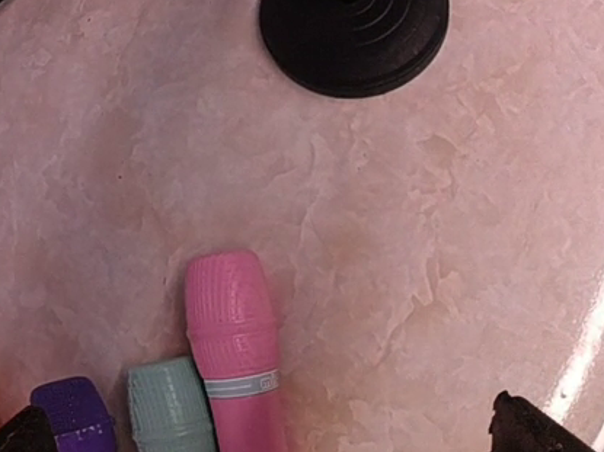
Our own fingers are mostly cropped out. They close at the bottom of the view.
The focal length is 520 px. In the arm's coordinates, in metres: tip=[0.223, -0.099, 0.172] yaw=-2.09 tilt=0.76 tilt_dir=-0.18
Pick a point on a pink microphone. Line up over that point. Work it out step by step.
Pink microphone: at (229, 311)
Where the gripper would land: (372, 358)
Offset right in the picture ≈ -0.061 m
Offset up in the picture ≈ 0.026 m
Picture right, in the arm's axes = (cos(yaw), sin(yaw)) = (cos(-2.09), sin(-2.09)) = (-0.496, -0.868)
Picture up, in the arm's axes = (-sin(yaw), cos(yaw)) = (0.868, -0.496)
Move = offset right · picture right + offset up · picture up = -0.061 · (-0.496, -0.868) + 0.026 · (0.868, -0.496) = (0.053, 0.040) m
Target = tip + move = (0.223, -0.099) + (0.053, 0.040) = (0.276, -0.059) m
Length of the move = √(0.053² + 0.040²) = 0.066 m
Already lined up (within 0.02 m)? 0.066 ≥ 0.02, so no
